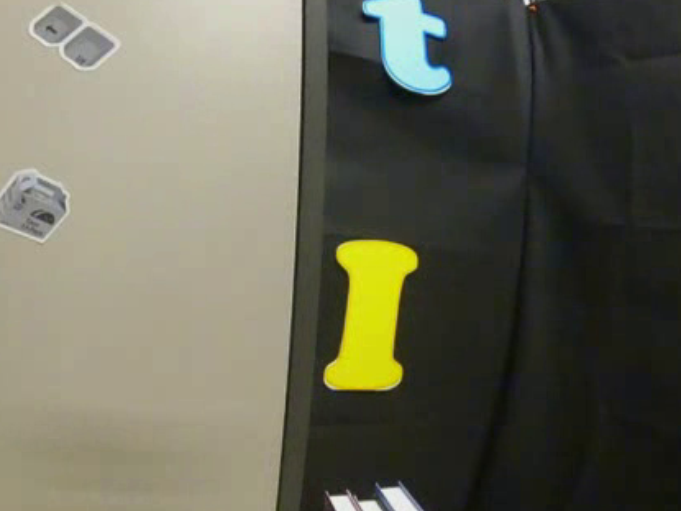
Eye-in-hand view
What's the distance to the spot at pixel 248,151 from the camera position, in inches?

12.6 inches

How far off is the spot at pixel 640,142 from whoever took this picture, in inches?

34.6 inches

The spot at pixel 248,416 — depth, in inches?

12.7 inches

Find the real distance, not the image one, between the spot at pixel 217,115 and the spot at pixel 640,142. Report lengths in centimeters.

88.4 centimeters

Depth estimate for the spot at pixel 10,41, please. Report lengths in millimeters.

265 millimeters

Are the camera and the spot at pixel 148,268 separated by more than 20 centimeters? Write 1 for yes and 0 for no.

1

